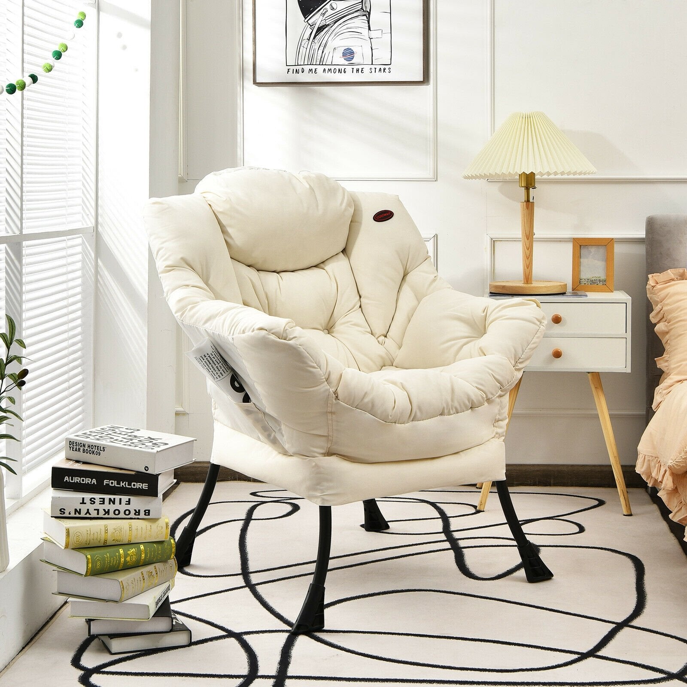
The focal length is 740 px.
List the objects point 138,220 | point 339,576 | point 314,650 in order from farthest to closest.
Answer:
1. point 138,220
2. point 339,576
3. point 314,650

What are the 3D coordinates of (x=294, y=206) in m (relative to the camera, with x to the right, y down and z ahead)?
(-0.13, -0.37, 2.00)

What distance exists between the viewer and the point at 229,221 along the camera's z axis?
1.92 metres

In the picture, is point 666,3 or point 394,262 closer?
point 394,262

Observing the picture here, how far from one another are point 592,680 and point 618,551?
0.70 m

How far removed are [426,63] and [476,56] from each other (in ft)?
0.58

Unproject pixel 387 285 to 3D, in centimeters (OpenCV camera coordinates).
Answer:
(13, -17, 213)

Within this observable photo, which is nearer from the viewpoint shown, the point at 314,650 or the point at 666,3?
the point at 314,650

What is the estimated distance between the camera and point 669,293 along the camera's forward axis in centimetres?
229

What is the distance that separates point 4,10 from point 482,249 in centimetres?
166

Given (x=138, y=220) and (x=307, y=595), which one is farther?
(x=138, y=220)

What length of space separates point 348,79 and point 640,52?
101cm

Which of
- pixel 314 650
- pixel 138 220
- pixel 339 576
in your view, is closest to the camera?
pixel 314 650

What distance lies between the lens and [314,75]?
2617mm

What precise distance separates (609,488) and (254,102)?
1.87 metres

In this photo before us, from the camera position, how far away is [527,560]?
1834 millimetres

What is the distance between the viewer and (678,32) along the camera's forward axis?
254cm

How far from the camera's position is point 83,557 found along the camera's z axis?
1457mm

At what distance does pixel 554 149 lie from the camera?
91.6 inches

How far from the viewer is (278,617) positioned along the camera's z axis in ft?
5.41

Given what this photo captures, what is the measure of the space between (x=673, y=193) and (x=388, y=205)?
1.09 metres

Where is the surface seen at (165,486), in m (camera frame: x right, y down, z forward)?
(-0.38, 0.31, 1.59)

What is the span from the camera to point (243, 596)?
1.75 metres
